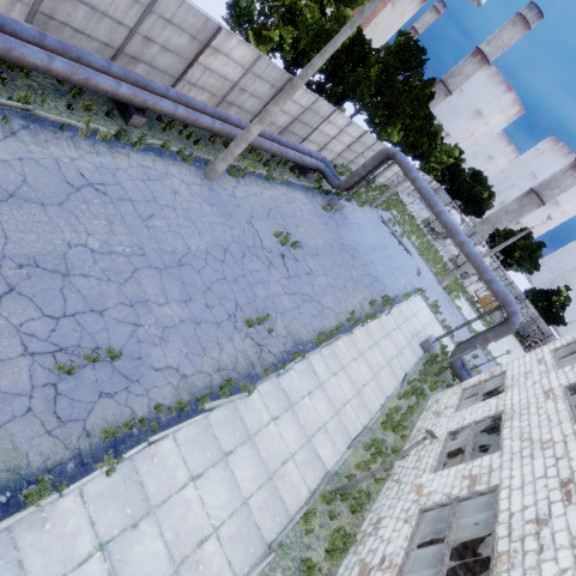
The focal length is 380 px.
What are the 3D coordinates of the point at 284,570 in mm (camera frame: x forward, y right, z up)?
(8563, -73, -5887)

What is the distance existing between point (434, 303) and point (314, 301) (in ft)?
56.0

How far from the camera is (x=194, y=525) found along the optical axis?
7636 millimetres

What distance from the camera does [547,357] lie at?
1528 centimetres

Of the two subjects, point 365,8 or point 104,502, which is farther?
point 365,8

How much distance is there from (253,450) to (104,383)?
3923mm

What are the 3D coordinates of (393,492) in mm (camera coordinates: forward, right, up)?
(11863, 3112, -5982)

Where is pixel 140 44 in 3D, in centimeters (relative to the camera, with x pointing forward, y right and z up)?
(1349, -546, 904)

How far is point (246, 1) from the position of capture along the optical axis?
18151mm

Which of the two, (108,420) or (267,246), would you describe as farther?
(267,246)

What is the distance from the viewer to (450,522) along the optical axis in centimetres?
891

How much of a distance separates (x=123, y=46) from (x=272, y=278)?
10039 mm

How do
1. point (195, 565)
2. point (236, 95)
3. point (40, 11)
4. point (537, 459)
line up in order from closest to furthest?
point (195, 565) → point (537, 459) → point (40, 11) → point (236, 95)

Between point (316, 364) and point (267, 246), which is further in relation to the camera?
point (267, 246)

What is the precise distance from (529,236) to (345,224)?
4698 cm

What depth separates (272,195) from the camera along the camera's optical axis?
61.3ft

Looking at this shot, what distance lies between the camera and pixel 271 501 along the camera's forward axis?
9.22 meters

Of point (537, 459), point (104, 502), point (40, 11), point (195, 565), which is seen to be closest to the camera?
point (104, 502)

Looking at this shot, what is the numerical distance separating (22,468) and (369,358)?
43.1ft

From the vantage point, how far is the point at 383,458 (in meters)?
13.3

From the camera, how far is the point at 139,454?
7.53 m

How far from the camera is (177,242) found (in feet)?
37.9

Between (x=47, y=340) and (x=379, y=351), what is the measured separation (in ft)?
45.7
